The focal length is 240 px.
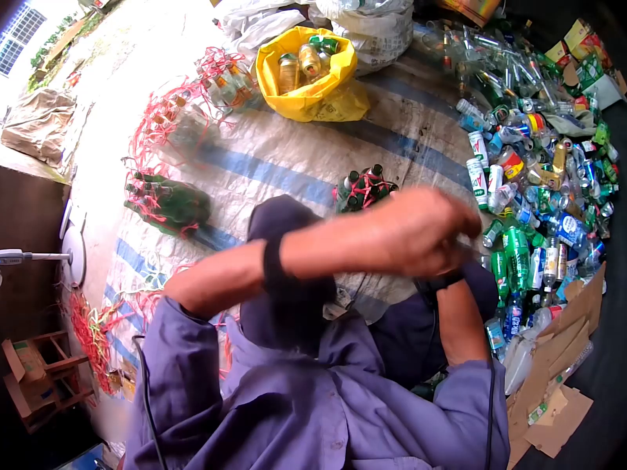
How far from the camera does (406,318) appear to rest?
447 millimetres

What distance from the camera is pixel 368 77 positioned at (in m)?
0.911

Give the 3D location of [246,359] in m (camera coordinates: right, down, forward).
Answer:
(-0.132, 0.245, 0.419)

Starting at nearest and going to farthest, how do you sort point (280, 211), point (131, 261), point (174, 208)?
1. point (280, 211)
2. point (174, 208)
3. point (131, 261)

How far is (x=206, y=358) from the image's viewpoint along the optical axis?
21.8 cm

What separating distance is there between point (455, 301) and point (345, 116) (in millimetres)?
743

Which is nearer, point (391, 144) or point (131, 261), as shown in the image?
point (391, 144)

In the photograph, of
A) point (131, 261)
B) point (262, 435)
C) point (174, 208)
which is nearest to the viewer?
point (262, 435)

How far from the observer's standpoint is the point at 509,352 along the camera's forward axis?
57.6 centimetres

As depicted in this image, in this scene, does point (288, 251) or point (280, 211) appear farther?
point (280, 211)

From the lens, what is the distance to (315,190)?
84.2cm

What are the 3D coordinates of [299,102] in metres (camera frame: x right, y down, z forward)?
(-0.042, -0.405, 0.659)

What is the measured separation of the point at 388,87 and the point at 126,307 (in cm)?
162.1

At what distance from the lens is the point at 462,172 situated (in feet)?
2.701

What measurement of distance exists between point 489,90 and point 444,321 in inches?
44.52

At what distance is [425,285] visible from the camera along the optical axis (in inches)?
15.21

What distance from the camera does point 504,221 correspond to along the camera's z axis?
73.0 cm

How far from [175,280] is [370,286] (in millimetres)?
686

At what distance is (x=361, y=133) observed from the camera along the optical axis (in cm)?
85.5

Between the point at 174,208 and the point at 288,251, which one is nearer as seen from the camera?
the point at 288,251

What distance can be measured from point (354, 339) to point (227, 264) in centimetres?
32.2

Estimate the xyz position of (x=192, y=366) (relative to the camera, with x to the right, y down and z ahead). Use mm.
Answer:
(-119, 130, 191)

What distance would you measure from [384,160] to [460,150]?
34.9 cm
